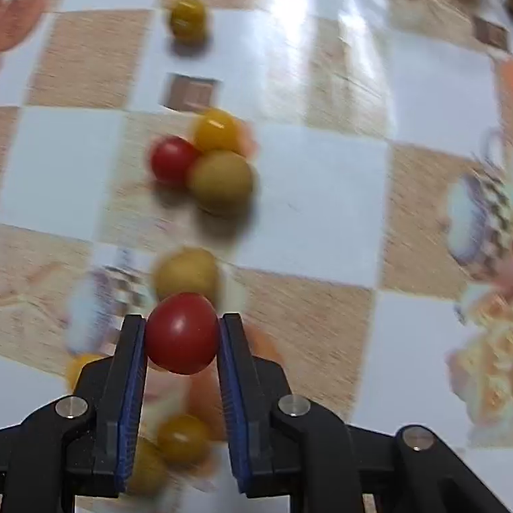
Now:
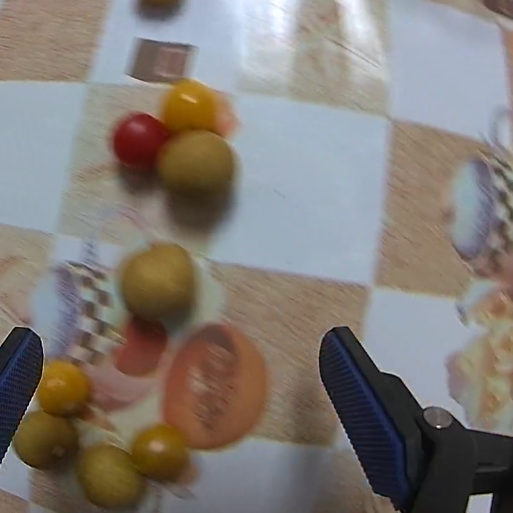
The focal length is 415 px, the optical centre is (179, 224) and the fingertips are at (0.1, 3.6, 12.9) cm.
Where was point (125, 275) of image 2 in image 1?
[157, 279]
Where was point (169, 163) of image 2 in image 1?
[198, 178]
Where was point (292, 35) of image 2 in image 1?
[304, 71]
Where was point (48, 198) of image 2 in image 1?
[88, 210]
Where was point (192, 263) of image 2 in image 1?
[218, 268]
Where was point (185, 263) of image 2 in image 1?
[212, 268]
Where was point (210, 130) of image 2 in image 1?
[234, 151]
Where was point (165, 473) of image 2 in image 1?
[186, 465]
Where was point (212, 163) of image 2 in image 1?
[236, 178]
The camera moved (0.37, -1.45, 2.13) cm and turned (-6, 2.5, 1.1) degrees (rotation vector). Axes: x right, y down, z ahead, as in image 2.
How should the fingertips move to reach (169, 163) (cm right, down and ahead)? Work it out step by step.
In image 1: (198, 178)
Lens distortion: small
Without the rotation = (198, 178) rotated by (6, -2.5, -1.1) degrees = (179, 133)
Parallax in y = 133 - 163 = -30 px
Pixels from centre = 133 - 224 = -91 px
Depth = (focal length * move down - pixels from centre * move ahead) / parallax = (415 * (-1.45) - (-91) * 2.13) / (-30) = (-601.75 - (-193.83)) / (-30) = -407.92 / (-30) = 13.6 cm
Right of the camera = (x - centre x) * depth / focal length = (169 - 179) * 13.6 / 415 = -0.3 cm
Down from the camera = (y - centre y) * depth / focal length = (163 - 224) * 13.6 / 415 = -2.0 cm
Offset = (right, down, depth) - fingertips = (-0.3, -2.0, 13.6) - (0.1, 3.6, 12.9) = (-0.4, -5.6, 0.7) cm
Between the fingers? no
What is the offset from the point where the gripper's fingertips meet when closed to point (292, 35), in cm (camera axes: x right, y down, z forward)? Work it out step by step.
In image 1: (304, 71)
Lens distortion: too large to triangulate
Depth: about 15.5 cm
Right of the camera: about 4.7 cm
Down from the camera: about -7.9 cm
Offset = (right, down, depth) - fingertips = (4.7, -7.9, 15.5) - (0.1, 3.6, 12.9) = (4.6, -11.5, 2.6) cm
Between the fingers? no
